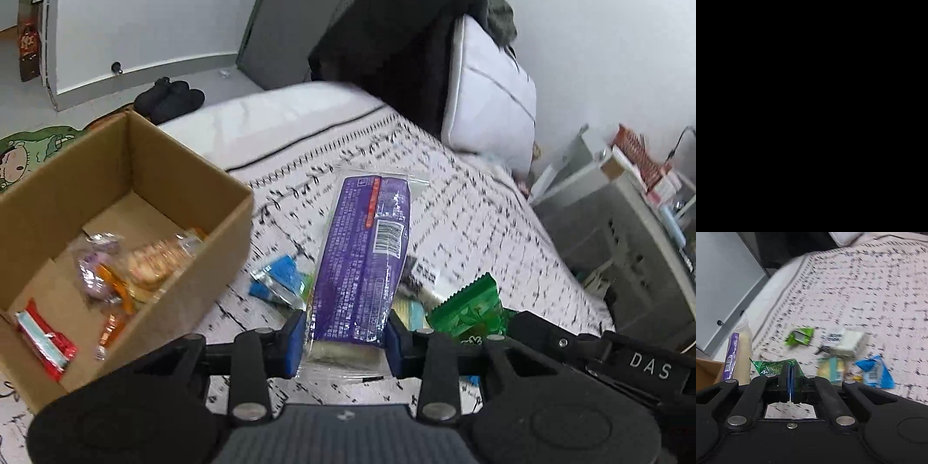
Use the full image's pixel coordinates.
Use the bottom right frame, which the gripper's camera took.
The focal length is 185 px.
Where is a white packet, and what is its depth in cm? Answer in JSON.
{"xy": [847, 344], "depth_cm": 27.6}
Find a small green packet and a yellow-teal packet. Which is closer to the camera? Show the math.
Small green packet: pixel (800, 336), depth ≈ 35.4 cm
Yellow-teal packet: pixel (831, 368), depth ≈ 27.2 cm
Compare the depths: 27.2 < 35.4
Closer to the camera: yellow-teal packet
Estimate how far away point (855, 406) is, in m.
0.070
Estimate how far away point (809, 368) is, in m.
0.320
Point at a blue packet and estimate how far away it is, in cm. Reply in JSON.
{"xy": [875, 373], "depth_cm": 21.8}
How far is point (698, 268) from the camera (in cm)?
122.3
